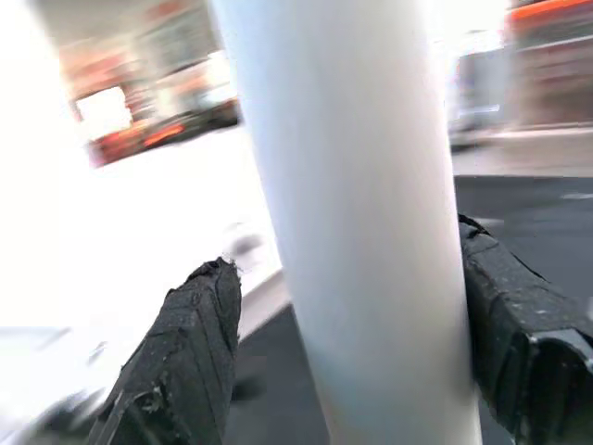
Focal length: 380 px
camera depth of the surface at (397, 217) (cm)	6.3
the surface at (365, 405) camera distance (cm)	7.5
the surface at (226, 265) farther than the surface at (398, 209) by (cm)	3.5
spatial distance the surface at (226, 265) to the surface at (433, 130) (cm)	6.1
depth to the surface at (182, 325) (cm)	7.0
Distance (the surface at (398, 209), the surface at (365, 405)) (cm)	4.2
the surface at (180, 371) range from camera (cm)	6.4
the surface at (433, 130) camera depth (cm)	6.2
